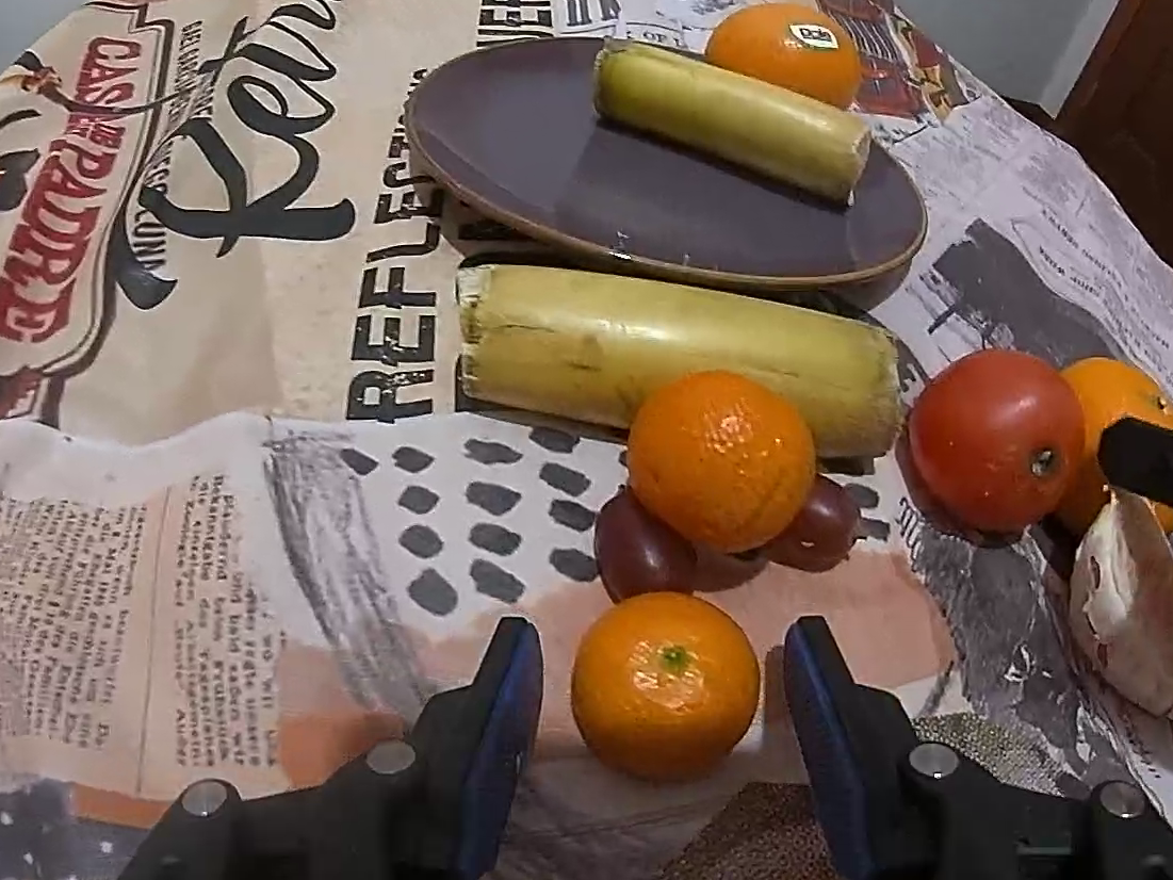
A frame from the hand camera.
Question: To reach the small mandarin at 666,682 starting at the tomato at 986,437, which would be the wrong way to move in the image, right or left?
Answer: right

Question: If a fog effect that thickens with distance were added to this image, which of the tomato at 986,437 or the yellow peeled stick at 730,117 would stay more clearly visible?
Answer: the tomato

Question: To set a sponge in the same half of the image as the stickered orange at 783,53, should the robot put it in the right or left half?
Answer: right

Question: If the robot must leave behind whichever item appears nearer the top of the photo, which of the small mandarin at 666,682 or the stickered orange at 783,53 does it take?
Answer: the small mandarin

Question: If y counts upward from the bottom of the image, does min(y of the tomato at 986,437, y of the yellow peeled stick at 730,117) equal the y of the tomato at 986,437?
Answer: yes

Question: A rope from the camera is just long enough to reach the yellow peeled stick at 730,117. Would it reach the tomato at 986,437 too?
Answer: yes

